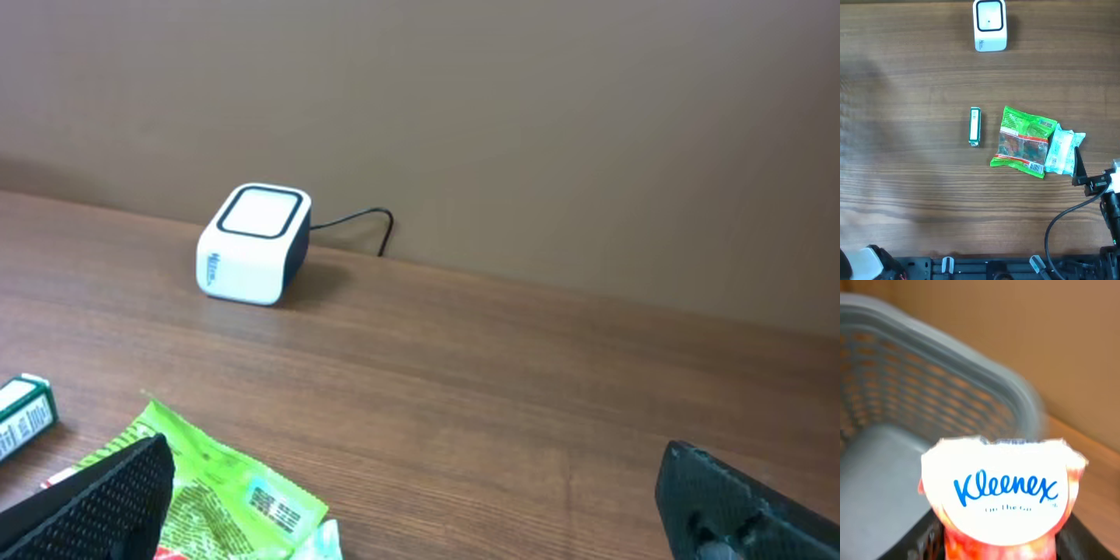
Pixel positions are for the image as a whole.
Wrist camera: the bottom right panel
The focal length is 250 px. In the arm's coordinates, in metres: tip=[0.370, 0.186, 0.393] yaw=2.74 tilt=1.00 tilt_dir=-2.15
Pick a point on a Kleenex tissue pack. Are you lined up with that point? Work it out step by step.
Kleenex tissue pack: at (1004, 489)
Spot straight below the gripper: (998, 509)
Error right in the image ≈ -0.008 m, after correcting for the viewing angle (in raw pixels, the point is right of the landing spot)
Error up in the image ≈ -0.001 m
Image right, in the arm's axes = (cos(yaw), sin(yaw)) = (cos(2.74), sin(2.74)) = (-0.920, 0.391)
Image up, in the arm's axes = (-sin(yaw), cos(yaw)) = (-0.391, -0.920)
Move = error right · image right + error up · image up = -0.008 · (-0.920, 0.391) + (-0.001) · (-0.391, -0.920) = (0.008, -0.002) m
New position = tip + move = (0.370, 0.186) + (0.008, -0.002) = (0.378, 0.184) m
Distance to move = √(0.008² + (-0.002)²) = 0.008 m
Lined up (within 0.02 m)? 0.008 < 0.02, so yes
